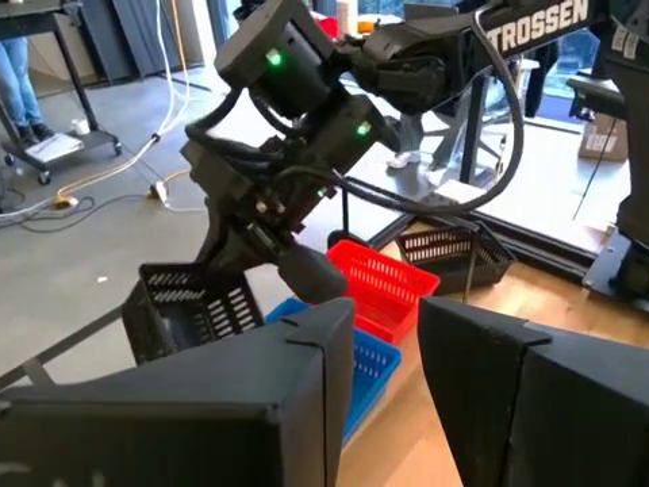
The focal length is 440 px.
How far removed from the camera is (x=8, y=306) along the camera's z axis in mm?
2075

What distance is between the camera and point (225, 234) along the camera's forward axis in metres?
0.360

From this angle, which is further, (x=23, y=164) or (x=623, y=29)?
(x=23, y=164)

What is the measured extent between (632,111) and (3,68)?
3.964 metres

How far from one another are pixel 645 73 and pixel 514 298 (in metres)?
0.363

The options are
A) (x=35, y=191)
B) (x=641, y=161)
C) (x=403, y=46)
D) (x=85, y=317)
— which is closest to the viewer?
(x=403, y=46)

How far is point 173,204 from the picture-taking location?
288.0 centimetres

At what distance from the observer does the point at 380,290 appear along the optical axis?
61.6 centimetres

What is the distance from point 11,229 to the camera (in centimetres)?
271.4

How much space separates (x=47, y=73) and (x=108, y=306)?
3.422m

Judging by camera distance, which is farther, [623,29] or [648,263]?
[648,263]

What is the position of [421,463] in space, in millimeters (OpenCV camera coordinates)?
(105, 238, 464)

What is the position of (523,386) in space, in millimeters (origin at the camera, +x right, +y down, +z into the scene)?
(28, 20, 60)

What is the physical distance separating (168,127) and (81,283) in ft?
7.260

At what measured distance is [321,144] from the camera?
33.5 cm

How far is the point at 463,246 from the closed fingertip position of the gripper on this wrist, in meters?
0.672

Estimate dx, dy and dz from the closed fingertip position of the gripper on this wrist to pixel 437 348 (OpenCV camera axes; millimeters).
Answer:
(9, 2, -18)

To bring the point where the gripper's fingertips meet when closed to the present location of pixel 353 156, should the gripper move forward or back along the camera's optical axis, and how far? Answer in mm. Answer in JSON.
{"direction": "forward", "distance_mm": 234}

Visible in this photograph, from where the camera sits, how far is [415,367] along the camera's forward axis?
1.846ft

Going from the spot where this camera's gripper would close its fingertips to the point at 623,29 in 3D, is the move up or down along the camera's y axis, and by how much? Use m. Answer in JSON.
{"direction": "up", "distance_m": 0.217}

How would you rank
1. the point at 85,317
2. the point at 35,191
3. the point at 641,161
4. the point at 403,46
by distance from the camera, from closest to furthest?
1. the point at 403,46
2. the point at 641,161
3. the point at 85,317
4. the point at 35,191

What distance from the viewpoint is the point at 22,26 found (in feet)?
9.887

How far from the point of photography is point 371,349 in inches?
19.01

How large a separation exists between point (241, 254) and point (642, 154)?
0.447m

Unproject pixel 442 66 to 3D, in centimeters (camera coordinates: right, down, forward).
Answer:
(9.5, -14.2, 34.8)

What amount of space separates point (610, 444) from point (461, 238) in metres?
0.730

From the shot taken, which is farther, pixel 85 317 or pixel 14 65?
pixel 14 65
